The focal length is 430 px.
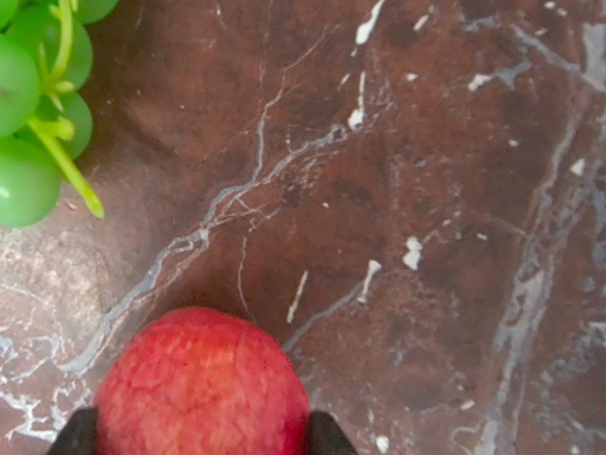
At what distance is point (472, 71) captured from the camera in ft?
0.44

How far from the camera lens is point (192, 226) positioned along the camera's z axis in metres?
0.12

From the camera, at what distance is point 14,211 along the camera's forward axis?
0.263ft

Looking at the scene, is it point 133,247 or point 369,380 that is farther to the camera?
point 369,380

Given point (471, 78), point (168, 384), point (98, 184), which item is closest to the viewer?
point (168, 384)

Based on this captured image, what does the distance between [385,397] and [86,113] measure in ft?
0.38

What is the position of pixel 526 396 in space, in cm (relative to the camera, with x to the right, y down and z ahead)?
(6.4, 4.6, 15.6)

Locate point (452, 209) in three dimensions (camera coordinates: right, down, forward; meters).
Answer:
(0.041, -0.006, 0.141)

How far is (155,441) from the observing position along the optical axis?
0.08 metres

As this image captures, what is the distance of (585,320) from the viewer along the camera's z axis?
0.512 feet

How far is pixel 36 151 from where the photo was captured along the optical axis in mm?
82

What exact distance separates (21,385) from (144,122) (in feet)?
0.28

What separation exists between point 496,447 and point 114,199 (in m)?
0.14

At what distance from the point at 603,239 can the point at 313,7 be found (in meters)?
0.11

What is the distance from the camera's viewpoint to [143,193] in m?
0.12

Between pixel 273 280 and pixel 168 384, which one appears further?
pixel 273 280

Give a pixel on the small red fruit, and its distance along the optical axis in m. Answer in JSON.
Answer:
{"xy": [199, 381], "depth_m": 0.085}

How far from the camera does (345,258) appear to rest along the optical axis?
136mm
